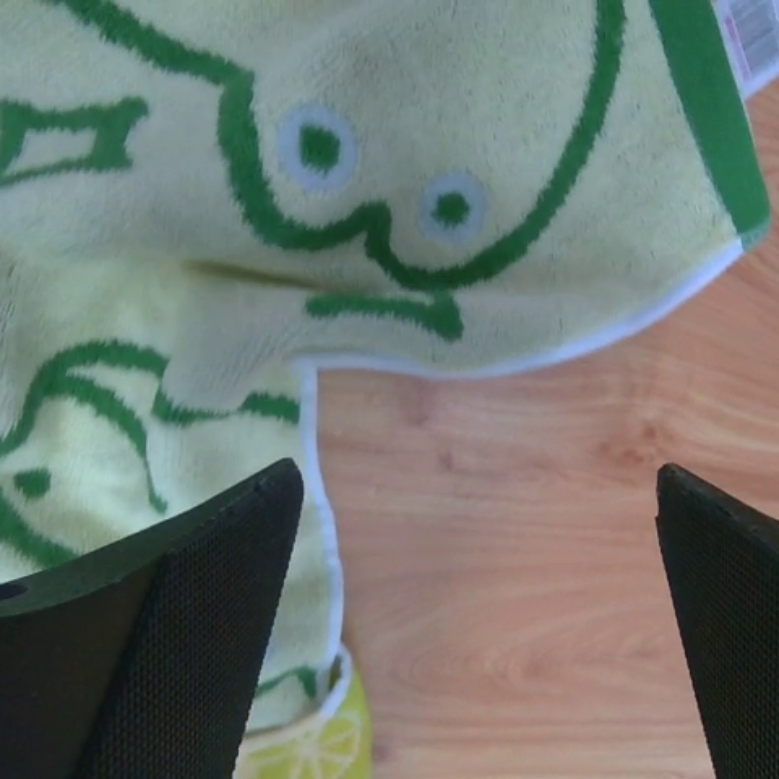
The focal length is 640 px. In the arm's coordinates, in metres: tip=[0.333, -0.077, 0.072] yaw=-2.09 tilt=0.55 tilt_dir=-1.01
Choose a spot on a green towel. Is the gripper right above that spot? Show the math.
Green towel: at (219, 202)
Where the gripper would land: (425, 388)
Gap right in the image ≈ -0.051 m
Gap up in the image ≈ 0.062 m
Image right, in the arm's axes = (cos(yaw), sin(yaw)) = (cos(-2.09), sin(-2.09)) = (-0.496, -0.868)
Image up, in the arm's axes = (-sin(yaw), cos(yaw)) = (0.868, -0.496)
Move = gap right * image right + gap up * image up = -0.051 * (-0.496, -0.868) + 0.062 * (0.868, -0.496) = (0.079, 0.014) m
Target = tip + move = (0.333, -0.077) + (0.079, 0.014) = (0.412, -0.063) m
Distance to move = sqrt(0.079^2 + 0.014^2) = 0.080 m
Lined up (within 0.02 m)? 0.080 >= 0.02, so no
